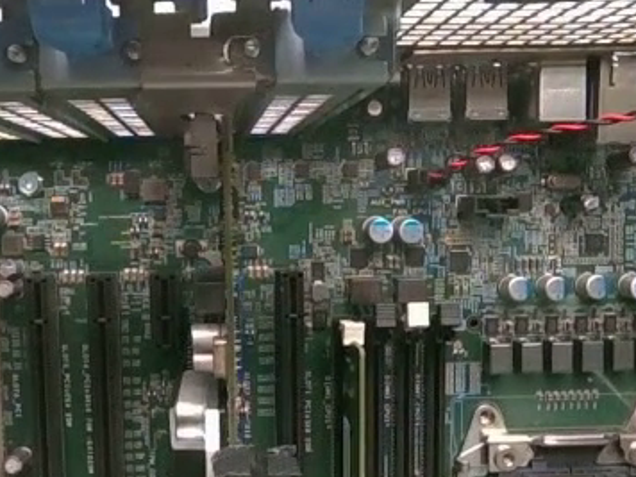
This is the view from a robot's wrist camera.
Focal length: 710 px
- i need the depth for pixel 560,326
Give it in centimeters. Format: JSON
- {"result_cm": 25.0}
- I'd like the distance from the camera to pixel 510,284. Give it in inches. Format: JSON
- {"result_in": 9.4}
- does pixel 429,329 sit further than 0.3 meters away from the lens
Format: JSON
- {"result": false}
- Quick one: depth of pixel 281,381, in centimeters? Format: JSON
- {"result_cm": 23.4}
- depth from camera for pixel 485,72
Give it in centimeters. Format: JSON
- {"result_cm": 22.4}
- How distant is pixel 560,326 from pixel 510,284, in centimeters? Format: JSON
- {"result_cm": 2.7}
